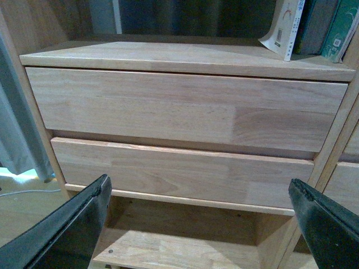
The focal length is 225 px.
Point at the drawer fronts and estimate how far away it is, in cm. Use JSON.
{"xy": [185, 106], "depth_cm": 39.8}
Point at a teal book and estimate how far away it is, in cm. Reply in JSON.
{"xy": [340, 31], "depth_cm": 36.3}
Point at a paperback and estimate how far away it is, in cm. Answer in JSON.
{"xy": [285, 29], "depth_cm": 38.2}
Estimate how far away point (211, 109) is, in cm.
39.2
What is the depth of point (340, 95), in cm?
34.8
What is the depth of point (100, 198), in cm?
8.8
